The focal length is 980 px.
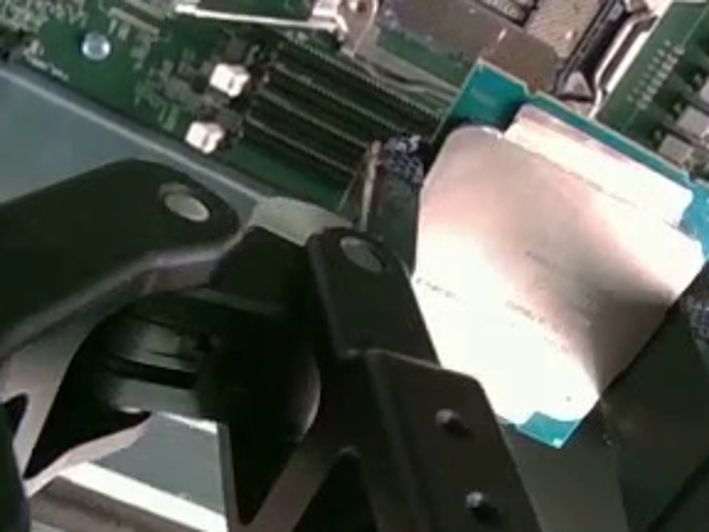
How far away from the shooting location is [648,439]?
0.137 metres

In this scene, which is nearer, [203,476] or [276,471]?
[276,471]

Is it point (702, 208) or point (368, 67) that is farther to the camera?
point (368, 67)

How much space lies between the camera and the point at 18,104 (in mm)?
301

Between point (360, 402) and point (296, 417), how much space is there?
20 mm

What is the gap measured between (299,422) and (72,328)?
0.028m

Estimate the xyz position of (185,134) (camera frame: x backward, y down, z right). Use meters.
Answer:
(-0.320, -0.041, -0.053)

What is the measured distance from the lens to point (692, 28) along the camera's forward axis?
11.00 inches

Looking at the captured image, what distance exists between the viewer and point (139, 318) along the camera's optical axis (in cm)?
10.4

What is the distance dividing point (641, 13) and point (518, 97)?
0.158 m

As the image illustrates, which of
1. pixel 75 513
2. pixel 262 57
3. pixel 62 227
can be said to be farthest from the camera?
pixel 262 57

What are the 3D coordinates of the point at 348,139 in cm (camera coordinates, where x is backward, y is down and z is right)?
(-31.0, -3.9, -0.1)

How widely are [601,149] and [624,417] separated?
0.041 m

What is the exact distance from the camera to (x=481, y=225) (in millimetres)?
141

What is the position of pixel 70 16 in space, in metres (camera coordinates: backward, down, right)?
(-0.304, -0.074, -0.084)

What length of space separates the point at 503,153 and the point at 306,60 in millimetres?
173

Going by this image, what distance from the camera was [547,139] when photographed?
5.33 inches

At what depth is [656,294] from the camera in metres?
0.143

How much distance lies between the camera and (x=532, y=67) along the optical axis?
0.290 m

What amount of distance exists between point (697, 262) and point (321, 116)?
7.21 inches

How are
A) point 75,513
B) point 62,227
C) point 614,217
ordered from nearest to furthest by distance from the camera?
point 62,227
point 614,217
point 75,513

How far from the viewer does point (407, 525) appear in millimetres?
75

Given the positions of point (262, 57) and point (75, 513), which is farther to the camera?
point (262, 57)
